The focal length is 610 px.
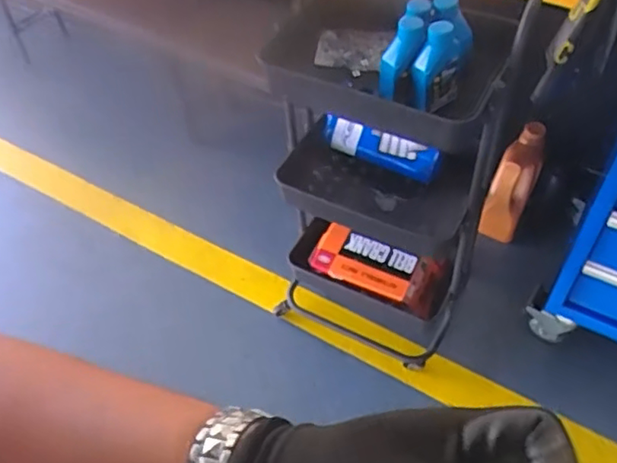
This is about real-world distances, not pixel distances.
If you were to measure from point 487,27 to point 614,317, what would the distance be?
657 mm

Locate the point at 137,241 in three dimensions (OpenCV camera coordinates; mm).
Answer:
(-499, 28, 1775)

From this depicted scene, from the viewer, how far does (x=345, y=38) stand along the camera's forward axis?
1158 mm

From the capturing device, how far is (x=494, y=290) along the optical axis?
1.848 meters

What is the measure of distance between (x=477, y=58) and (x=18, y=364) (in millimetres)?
1006

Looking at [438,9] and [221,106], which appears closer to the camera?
[438,9]

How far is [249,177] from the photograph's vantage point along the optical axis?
188.2 cm

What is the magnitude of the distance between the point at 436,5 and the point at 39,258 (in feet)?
4.393

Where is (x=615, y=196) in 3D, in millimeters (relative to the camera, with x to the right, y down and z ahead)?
(531, -61, 1046)

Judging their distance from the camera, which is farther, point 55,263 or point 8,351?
point 55,263

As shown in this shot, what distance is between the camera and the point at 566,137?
1479 mm

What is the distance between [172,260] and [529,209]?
1.015 m

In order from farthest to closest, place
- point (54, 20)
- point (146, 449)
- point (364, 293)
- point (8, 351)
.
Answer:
point (54, 20) > point (364, 293) > point (8, 351) > point (146, 449)

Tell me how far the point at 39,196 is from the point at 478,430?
1.836m

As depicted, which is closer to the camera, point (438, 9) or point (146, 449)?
point (146, 449)

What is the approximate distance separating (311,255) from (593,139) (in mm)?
718

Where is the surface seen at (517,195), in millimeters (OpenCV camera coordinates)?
(543, -94, 1574)

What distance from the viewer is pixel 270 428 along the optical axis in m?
0.266

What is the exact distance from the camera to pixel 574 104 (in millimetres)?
1424

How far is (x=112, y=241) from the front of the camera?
1.770m

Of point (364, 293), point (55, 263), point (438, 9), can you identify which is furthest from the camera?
point (55, 263)

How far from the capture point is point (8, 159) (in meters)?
2.074

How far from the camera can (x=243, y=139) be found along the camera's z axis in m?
1.859
